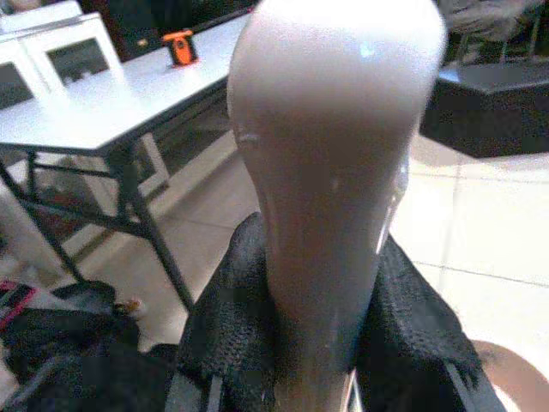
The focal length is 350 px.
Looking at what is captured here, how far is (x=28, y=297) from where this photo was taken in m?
0.84

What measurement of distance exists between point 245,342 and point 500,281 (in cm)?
110.2

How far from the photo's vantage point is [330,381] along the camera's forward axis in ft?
0.24

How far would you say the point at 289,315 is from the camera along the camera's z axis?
62 millimetres

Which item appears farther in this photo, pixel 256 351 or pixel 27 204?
pixel 27 204

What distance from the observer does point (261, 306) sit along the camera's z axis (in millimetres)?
63

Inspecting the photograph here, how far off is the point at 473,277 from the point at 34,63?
1.59 meters

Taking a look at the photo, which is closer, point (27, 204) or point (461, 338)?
point (461, 338)

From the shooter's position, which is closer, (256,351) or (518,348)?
(256,351)

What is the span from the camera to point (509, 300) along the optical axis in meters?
0.91

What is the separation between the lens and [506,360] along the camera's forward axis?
0.41m

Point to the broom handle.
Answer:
[330,154]

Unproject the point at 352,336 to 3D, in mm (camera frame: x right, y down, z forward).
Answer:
(14, 24, 65)

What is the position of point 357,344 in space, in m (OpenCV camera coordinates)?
(0.015, 0.026, 0.068)

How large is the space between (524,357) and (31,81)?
1.54m

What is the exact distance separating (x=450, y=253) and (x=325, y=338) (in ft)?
3.71

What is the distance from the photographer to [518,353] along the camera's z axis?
1.300 ft

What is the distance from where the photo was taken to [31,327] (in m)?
0.83
